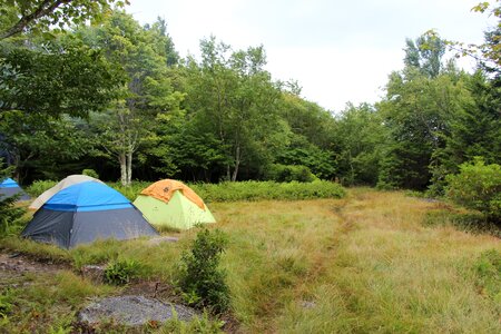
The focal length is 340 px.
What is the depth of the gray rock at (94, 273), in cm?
514.8
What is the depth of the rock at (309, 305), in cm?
419.1
